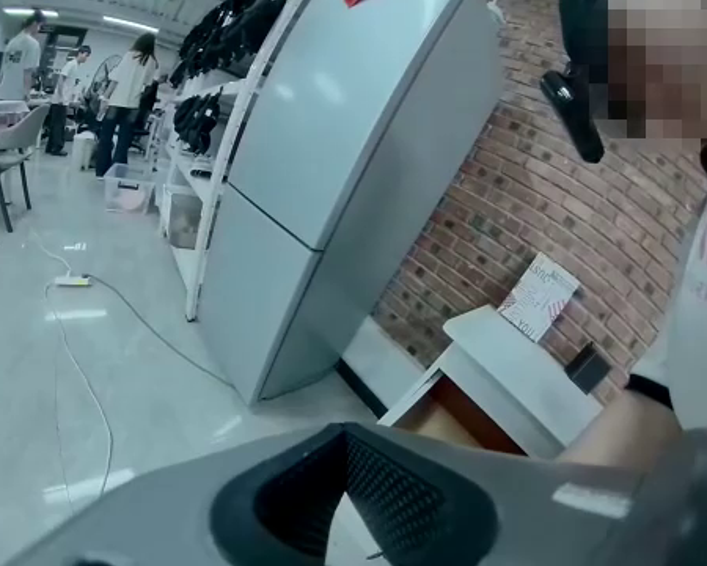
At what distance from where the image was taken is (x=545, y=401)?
329mm

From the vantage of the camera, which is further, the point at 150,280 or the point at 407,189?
the point at 150,280

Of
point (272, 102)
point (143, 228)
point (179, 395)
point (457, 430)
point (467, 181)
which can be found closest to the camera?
point (457, 430)

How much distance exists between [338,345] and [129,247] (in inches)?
57.20

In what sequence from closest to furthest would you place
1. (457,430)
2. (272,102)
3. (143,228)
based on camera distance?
(457,430), (272,102), (143,228)

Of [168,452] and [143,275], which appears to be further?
[143,275]

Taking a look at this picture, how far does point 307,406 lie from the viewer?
0.952 meters

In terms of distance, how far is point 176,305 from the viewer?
1.022m

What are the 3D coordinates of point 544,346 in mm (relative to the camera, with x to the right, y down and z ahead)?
(697, 210, 719)

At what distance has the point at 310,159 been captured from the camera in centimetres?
53.8

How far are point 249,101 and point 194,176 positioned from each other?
45.1 centimetres

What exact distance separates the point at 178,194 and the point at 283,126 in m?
0.982

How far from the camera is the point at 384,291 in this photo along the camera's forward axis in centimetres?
113.0

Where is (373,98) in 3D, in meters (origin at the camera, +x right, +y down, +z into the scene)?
(0.046, -0.388, 0.441)

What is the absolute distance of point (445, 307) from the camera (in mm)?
958

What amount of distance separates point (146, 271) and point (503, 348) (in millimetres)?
1641

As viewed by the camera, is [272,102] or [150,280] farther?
[150,280]

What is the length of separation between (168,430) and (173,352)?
0.348 m

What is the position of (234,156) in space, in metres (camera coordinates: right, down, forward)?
(-0.406, -0.457, 0.739)

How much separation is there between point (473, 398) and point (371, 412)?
2.812 ft

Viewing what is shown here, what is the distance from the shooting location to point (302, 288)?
1.979ft

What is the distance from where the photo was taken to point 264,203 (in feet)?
2.091

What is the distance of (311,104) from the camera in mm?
531
